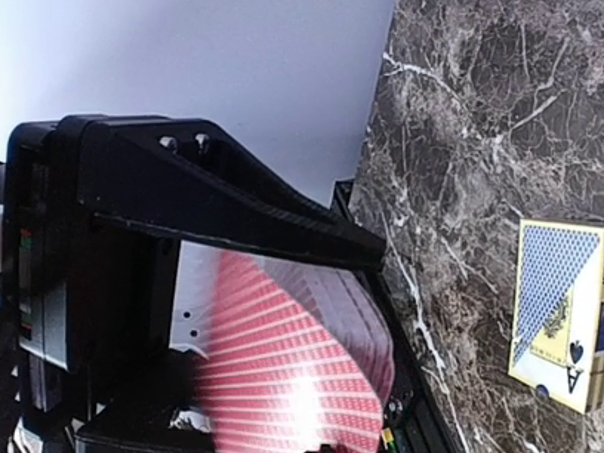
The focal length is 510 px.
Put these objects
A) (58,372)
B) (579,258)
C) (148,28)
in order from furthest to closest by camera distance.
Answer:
(148,28) → (579,258) → (58,372)

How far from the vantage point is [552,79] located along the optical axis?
253mm

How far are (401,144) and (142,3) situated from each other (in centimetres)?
29.6

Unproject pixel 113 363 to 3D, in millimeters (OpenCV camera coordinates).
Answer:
(-65, 46, 161)

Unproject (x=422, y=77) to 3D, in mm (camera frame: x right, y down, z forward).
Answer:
(103, -128, 414)

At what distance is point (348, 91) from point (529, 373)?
39.7 centimetres

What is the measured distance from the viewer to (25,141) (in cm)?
11.8

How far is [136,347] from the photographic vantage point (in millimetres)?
174

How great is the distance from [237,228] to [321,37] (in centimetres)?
44.8

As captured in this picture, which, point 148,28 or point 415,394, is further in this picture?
point 148,28

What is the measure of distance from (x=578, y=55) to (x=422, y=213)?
8.21 inches

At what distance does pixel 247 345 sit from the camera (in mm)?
121

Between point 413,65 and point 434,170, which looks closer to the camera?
point 434,170

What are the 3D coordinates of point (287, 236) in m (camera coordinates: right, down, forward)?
(-0.003, 0.002, 0.122)

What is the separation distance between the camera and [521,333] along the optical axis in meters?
0.255

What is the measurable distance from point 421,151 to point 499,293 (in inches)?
6.16

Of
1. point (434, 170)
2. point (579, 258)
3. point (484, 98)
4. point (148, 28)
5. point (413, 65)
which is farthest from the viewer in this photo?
point (148, 28)

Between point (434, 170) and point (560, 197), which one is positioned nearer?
point (560, 197)

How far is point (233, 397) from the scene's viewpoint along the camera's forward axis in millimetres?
131

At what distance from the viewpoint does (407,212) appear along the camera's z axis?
1.467ft

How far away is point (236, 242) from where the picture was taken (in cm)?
12.0

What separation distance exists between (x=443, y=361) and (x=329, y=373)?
317 millimetres

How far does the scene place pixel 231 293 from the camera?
128 millimetres
